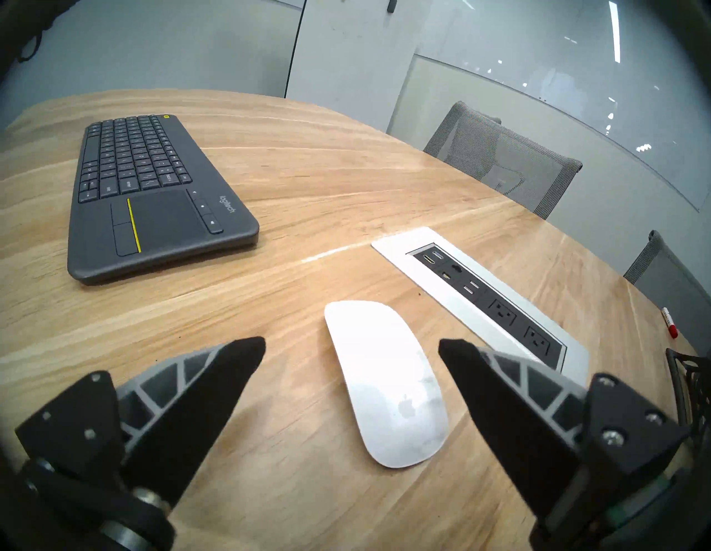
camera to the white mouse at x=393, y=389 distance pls 0.145 meters.
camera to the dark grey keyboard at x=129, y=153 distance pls 0.255 meters.
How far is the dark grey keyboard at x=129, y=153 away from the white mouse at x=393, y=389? 0.347 meters.
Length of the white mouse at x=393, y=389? 0.108 meters.
